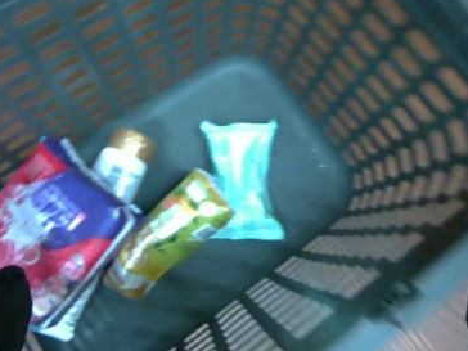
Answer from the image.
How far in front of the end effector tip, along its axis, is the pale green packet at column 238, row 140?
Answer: 0.332 metres.
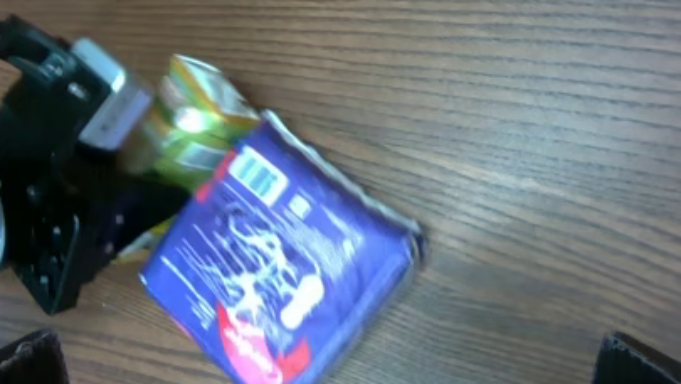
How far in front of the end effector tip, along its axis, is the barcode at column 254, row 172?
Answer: 0.205 metres.
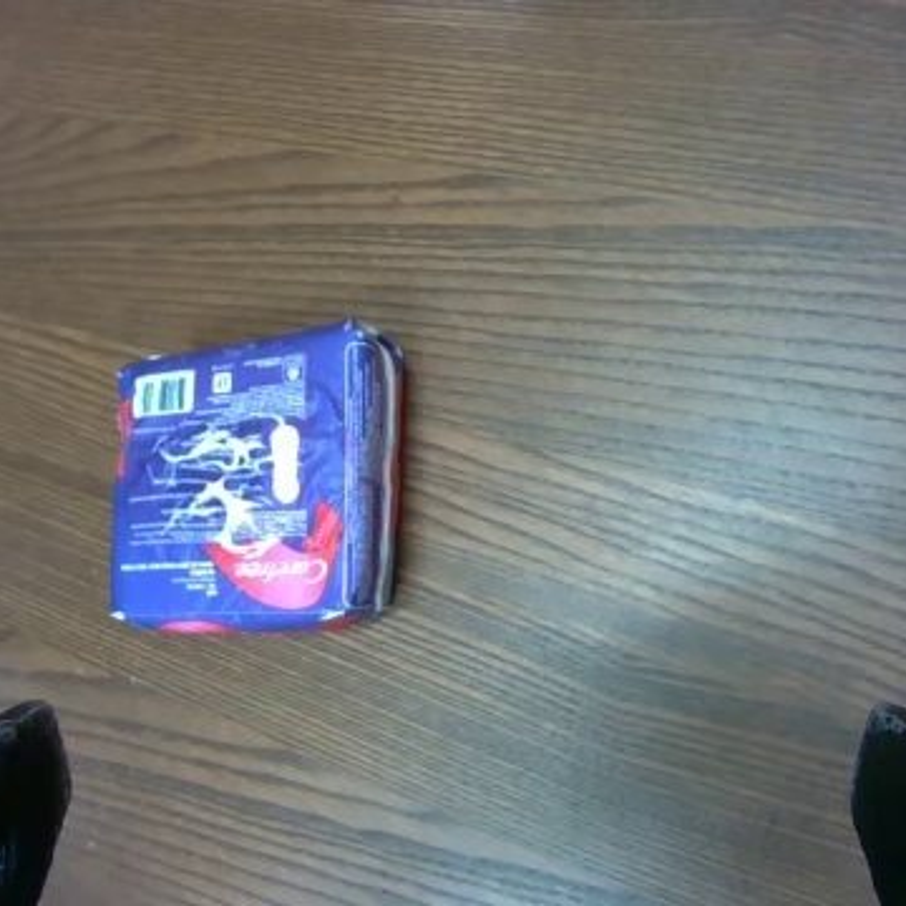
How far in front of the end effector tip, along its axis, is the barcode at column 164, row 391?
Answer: 0.265 metres.
